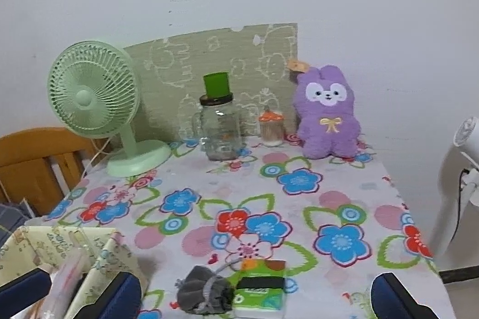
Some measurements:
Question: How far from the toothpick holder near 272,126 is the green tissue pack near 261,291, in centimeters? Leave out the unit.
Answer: 42.3

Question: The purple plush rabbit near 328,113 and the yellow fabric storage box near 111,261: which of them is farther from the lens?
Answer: purple plush rabbit

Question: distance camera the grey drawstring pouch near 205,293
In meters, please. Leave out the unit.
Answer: 0.280

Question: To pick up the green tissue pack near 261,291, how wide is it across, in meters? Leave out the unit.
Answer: 0.052

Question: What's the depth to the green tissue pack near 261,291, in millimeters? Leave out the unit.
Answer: 289

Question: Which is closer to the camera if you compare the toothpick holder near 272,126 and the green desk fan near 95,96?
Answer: green desk fan

